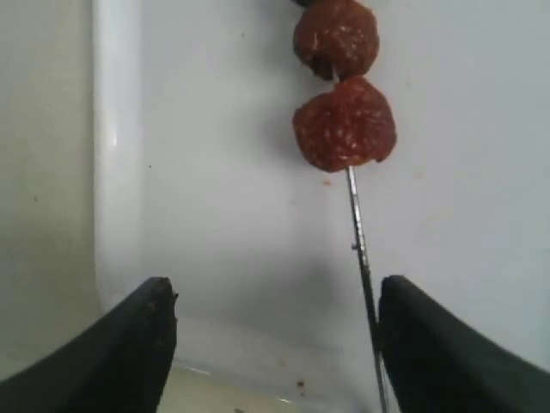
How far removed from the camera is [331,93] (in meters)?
0.12

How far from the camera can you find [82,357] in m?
0.08

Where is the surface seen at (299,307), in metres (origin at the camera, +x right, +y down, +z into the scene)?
(0.009, 0.042, 0.151)

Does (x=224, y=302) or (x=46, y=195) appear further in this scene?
(x=46, y=195)

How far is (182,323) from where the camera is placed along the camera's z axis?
175 millimetres

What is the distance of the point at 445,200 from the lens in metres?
0.13

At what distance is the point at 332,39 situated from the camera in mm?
123

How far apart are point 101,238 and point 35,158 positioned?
64mm

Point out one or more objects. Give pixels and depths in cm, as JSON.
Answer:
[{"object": "dates", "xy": [343, 123], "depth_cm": 11.8}]

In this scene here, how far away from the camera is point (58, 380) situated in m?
0.07

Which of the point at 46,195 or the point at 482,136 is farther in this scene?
the point at 46,195

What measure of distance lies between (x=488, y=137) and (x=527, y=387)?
0.07 meters

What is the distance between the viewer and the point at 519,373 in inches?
2.83

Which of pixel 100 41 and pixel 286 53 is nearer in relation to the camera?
pixel 286 53

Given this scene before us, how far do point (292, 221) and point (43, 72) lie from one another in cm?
15.1

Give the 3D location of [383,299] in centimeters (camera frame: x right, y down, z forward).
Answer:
(2.9, 2.9, 11.2)

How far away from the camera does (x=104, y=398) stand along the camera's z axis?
73 millimetres
